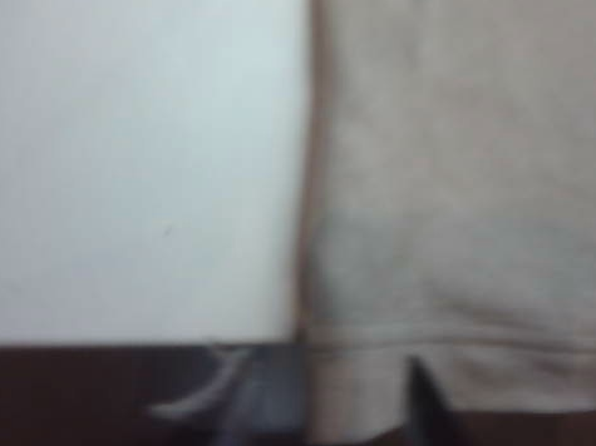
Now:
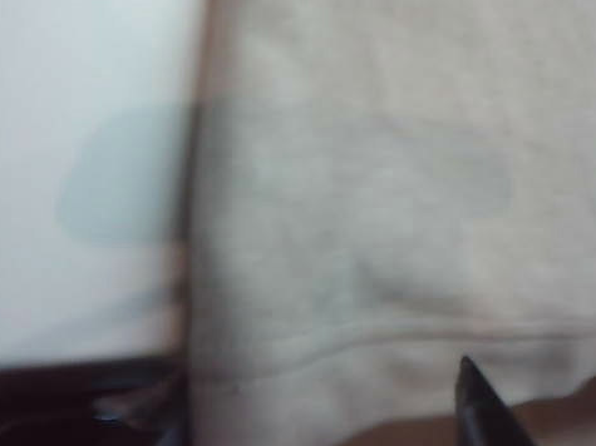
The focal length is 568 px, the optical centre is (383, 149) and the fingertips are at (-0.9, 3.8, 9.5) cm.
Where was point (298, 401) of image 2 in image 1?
[379, 371]
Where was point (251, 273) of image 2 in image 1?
[341, 281]
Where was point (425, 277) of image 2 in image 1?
[480, 295]
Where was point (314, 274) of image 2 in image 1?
[390, 285]
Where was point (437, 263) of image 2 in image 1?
[489, 284]
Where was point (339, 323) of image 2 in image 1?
[412, 322]
